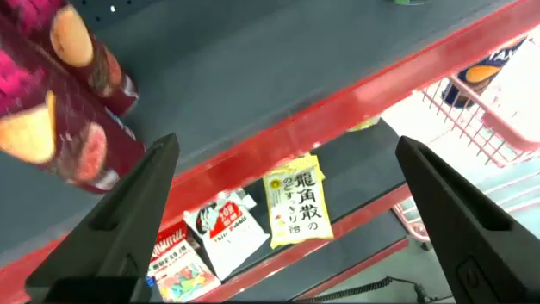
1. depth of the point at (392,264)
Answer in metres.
1.003
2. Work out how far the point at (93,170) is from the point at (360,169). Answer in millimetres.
560
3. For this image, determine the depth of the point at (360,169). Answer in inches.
26.0
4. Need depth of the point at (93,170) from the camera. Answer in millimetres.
219
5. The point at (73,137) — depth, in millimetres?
195
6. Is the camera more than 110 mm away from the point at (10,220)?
yes
